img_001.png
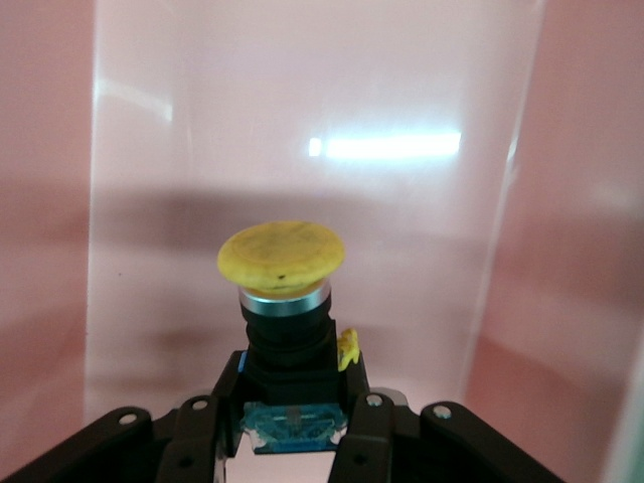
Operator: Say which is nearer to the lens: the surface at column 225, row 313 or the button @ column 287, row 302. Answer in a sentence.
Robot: Comparing how far the surface at column 225, row 313 and the button @ column 287, row 302 are from the camera, the nearer is the button @ column 287, row 302.
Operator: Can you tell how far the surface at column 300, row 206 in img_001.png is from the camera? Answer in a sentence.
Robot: The scene depth at the surface at column 300, row 206 in img_001.png is 203 mm.
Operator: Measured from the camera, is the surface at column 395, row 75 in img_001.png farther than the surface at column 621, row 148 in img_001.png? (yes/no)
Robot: Yes.
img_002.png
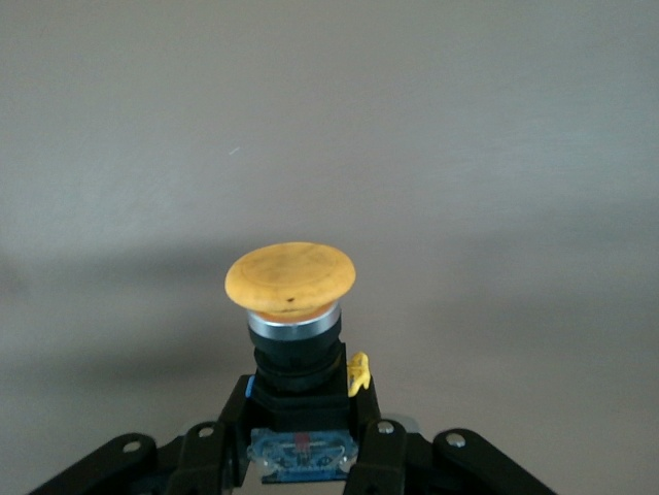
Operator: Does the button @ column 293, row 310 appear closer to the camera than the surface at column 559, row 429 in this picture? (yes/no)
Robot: Yes.
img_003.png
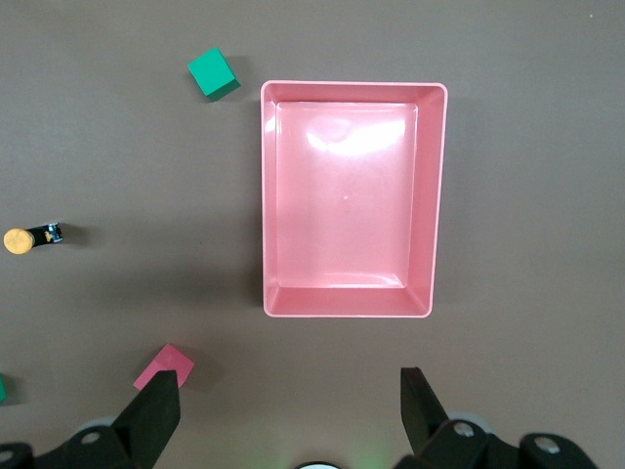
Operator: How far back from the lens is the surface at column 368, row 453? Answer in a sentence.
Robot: The range from the camera to the surface at column 368, row 453 is 705 mm.
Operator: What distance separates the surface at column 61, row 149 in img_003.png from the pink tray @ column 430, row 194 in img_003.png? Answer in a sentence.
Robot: The surface at column 61, row 149 in img_003.png and the pink tray @ column 430, row 194 in img_003.png sit about 573 mm from each other.
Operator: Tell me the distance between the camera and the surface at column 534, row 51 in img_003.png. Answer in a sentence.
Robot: The depth of the surface at column 534, row 51 in img_003.png is 565 mm.
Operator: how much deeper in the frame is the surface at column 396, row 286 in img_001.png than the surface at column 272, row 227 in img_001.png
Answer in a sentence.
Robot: The extra depth of the surface at column 396, row 286 in img_001.png over the surface at column 272, row 227 in img_001.png is 66 mm.
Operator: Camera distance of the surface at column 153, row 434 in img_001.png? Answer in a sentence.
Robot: The surface at column 153, row 434 in img_001.png sits 106 mm from the camera.
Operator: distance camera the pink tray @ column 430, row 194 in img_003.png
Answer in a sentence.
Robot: The pink tray @ column 430, row 194 in img_003.png lies at roughly 540 mm from the camera.
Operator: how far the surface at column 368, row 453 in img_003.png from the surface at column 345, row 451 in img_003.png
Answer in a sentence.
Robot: distance from the surface at column 368, row 453 in img_003.png to the surface at column 345, row 451 in img_003.png is roughly 44 mm
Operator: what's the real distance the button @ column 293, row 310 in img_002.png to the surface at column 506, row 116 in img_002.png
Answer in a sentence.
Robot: The actual distance between the button @ column 293, row 310 in img_002.png and the surface at column 506, row 116 in img_002.png is close to 259 mm.
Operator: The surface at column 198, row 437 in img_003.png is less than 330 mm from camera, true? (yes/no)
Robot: No.
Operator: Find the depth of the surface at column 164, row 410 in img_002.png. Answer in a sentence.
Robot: The camera's distance to the surface at column 164, row 410 in img_002.png comes out to 345 mm.
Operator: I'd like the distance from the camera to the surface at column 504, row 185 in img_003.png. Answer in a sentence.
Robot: The surface at column 504, row 185 in img_003.png is at a depth of 605 mm.
